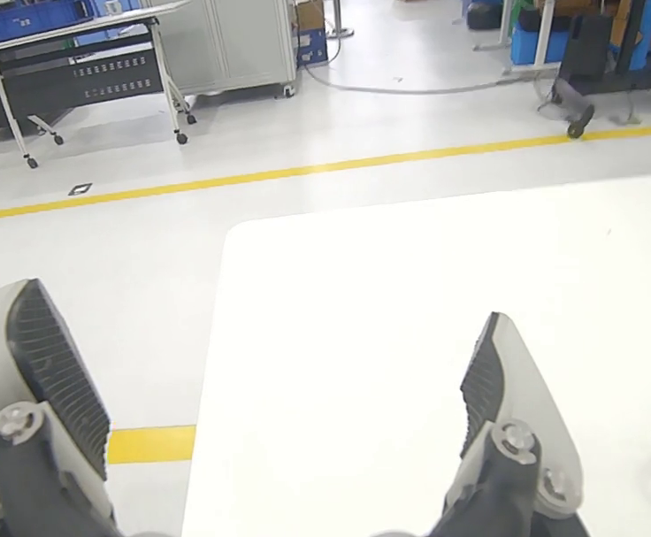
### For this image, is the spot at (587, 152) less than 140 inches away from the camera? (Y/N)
Y.

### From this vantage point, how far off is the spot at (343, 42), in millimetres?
Roughly 4114 millimetres.

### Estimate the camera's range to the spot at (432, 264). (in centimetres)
Roughly 44.6 centimetres.

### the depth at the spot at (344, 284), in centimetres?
Roughly 43.5 centimetres.

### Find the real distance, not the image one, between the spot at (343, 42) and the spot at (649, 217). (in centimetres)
Roughly 418.8 centimetres.

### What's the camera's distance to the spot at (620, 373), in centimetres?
Roughly 33.5 centimetres.

